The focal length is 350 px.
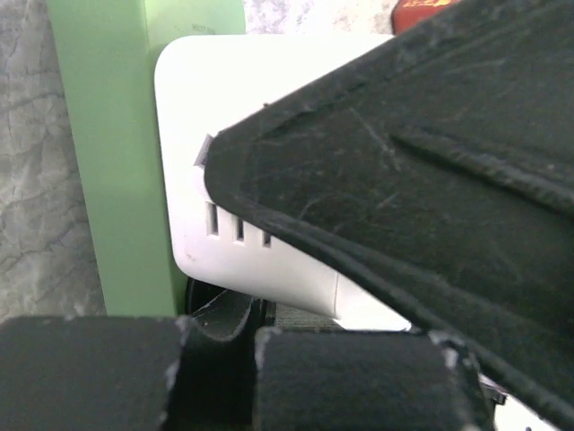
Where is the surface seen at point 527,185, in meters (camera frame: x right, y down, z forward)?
(0.028, -0.004, 0.040)

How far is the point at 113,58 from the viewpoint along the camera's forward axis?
78mm

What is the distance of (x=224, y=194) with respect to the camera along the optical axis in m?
0.060

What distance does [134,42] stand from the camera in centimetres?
7.5

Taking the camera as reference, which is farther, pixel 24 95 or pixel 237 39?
pixel 24 95

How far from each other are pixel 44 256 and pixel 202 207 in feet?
0.202

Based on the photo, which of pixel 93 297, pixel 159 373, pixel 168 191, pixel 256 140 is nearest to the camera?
pixel 159 373

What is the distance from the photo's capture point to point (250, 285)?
79 millimetres

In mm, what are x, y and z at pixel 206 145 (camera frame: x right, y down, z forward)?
(-17, -15, 74)

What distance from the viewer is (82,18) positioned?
0.254 ft

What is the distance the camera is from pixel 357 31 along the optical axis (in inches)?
9.20

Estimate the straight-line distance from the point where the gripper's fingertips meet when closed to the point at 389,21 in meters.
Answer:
0.228

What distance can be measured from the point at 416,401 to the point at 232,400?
1.46 inches

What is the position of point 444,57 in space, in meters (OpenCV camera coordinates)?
(0.019, -0.019, 0.042)

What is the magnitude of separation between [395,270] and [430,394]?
23 mm

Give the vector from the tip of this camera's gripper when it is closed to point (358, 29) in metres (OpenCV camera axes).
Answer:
(0.055, -0.144, 0.085)

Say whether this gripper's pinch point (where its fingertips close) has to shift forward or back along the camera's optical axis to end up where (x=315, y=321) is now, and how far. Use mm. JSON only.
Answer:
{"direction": "back", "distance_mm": 69}

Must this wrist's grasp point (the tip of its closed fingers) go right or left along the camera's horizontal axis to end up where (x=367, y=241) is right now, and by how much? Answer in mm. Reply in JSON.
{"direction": "right", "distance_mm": 18}

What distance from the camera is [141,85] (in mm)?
77

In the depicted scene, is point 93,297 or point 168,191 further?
point 93,297

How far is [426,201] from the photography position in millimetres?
46

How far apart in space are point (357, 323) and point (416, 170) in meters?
0.037

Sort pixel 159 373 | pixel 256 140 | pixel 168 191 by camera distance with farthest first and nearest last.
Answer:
pixel 168 191 → pixel 256 140 → pixel 159 373

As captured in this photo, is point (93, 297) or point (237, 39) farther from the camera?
point (93, 297)

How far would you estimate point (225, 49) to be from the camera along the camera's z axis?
0.220 ft

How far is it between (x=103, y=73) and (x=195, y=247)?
0.045m

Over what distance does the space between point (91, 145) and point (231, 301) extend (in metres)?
0.052
